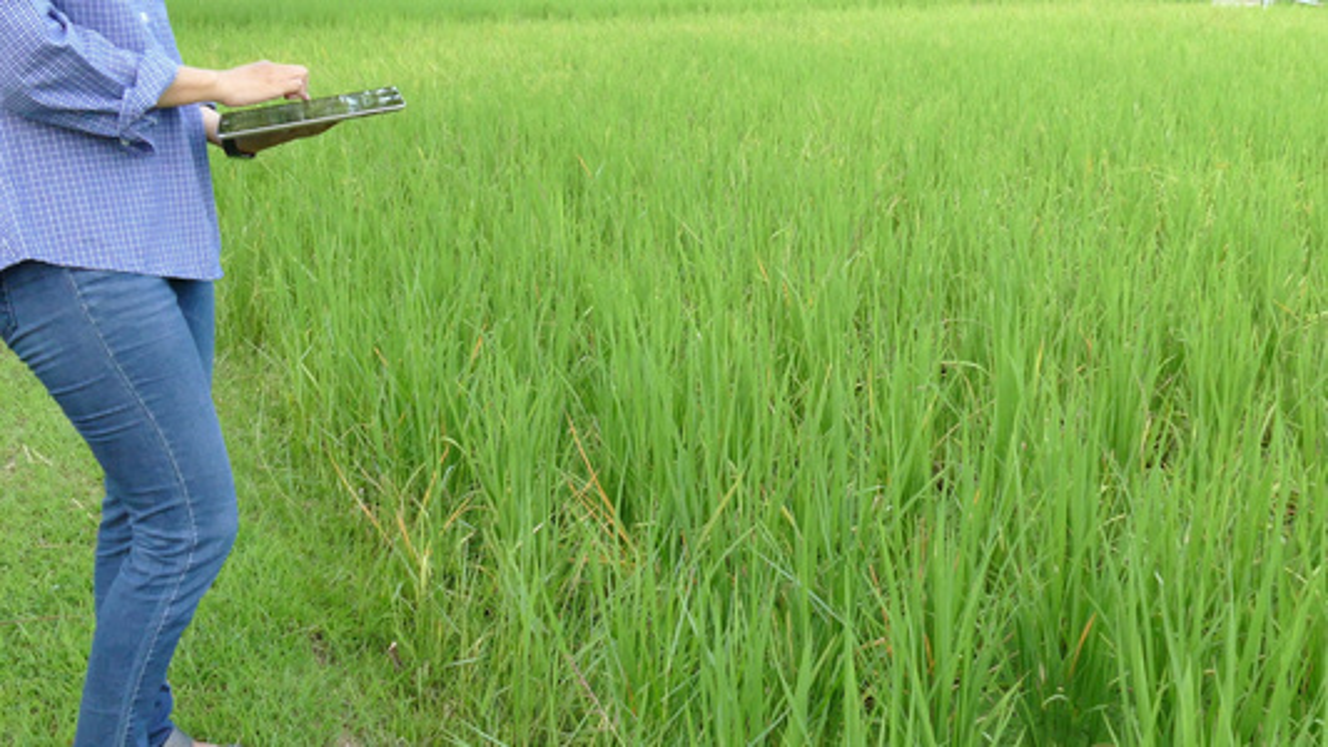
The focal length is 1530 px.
how long the tablet computer is? Reply in plain English.
Around 0.24m, longest side.
